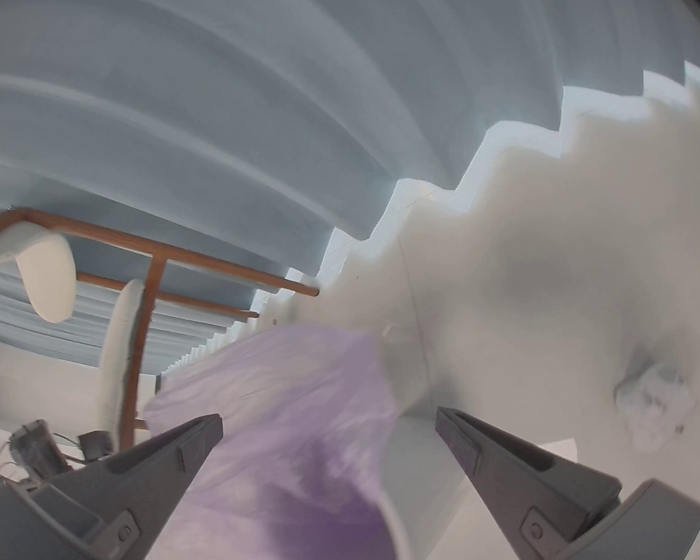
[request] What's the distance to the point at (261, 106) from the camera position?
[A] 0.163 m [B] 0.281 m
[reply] B
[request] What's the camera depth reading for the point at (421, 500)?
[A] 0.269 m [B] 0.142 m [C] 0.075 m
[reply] A
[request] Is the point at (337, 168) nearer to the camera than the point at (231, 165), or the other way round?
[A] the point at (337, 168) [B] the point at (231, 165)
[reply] B
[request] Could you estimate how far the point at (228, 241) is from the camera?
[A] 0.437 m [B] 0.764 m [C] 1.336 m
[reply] A
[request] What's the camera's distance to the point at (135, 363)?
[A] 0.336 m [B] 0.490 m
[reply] A
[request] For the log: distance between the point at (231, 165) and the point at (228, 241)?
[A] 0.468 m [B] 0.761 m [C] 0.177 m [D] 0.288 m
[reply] C
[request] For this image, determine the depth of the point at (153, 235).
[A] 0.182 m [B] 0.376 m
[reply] B
